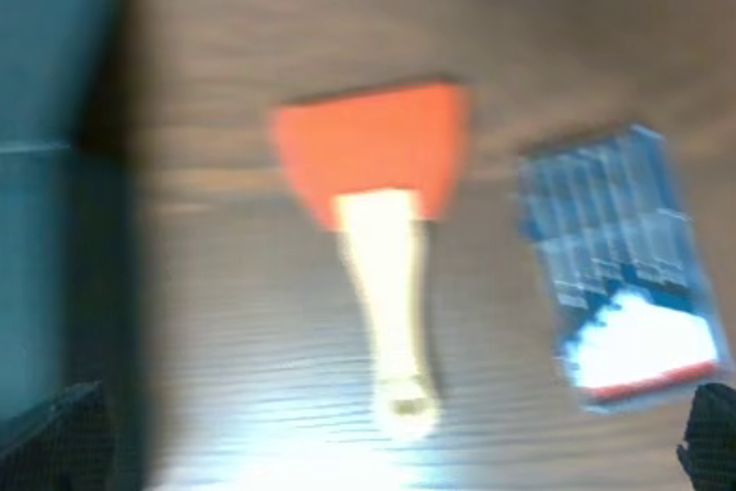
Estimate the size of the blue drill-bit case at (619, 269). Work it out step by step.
Real size ≈ 13.5 cm
Edges: (583, 142), (657, 398)
Size in the image = sqrt((657 - 583)^2 + (398 - 142)^2) = 266 px
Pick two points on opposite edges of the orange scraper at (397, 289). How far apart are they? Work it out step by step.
Real size ≈ 18.5 cm
Edges: (365, 91), (422, 436)
Size in the image = sqrt((422 - 365)^2 + (436 - 91)^2) = 350 px
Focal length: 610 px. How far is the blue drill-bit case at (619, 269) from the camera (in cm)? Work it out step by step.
Depth = focal length * real size / size in the image = 610 * 13.5 / 266 = 31.0 cm
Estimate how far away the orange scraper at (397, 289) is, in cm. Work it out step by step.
Depth = focal length * real size / size in the image = 610 * 18.5 / 350 = 32.2 cm
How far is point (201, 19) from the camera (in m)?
0.351
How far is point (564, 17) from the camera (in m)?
0.323
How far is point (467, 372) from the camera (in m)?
0.318
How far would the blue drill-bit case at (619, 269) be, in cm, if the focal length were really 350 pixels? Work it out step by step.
Depth = focal length * real size / size in the image = 350 * 13.5 / 266 = 17.8 cm
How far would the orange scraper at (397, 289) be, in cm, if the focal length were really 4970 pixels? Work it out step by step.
Depth = focal length * real size / size in the image = 4970 * 18.5 / 350 = 262.7 cm
